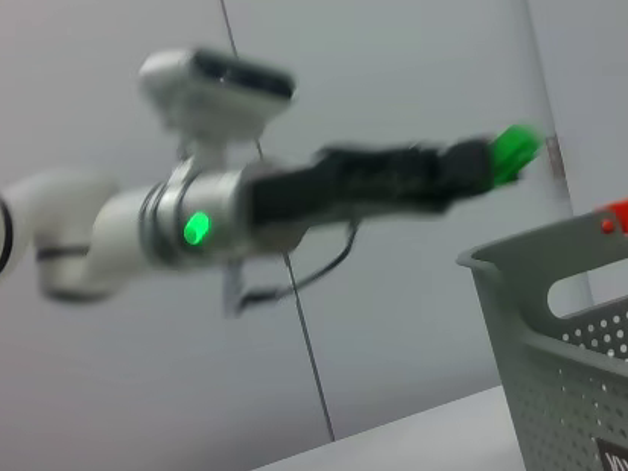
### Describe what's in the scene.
A white and black robot arm with a green light on it reaches across from the left, with a bright green piece at its tip. A grey perforated plastic basket sits on a white surface at the right, with something red at its rim. Plain pale grey panels fill the background.

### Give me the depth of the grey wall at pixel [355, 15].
~911 millimetres

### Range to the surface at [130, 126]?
~893 millimetres

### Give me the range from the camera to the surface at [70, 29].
~875 millimetres

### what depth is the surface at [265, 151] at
~916 millimetres

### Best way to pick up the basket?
Grip it by the rim at the handle cutout and keep it level so nothing inside tips out.

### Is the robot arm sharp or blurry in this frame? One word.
Blurry

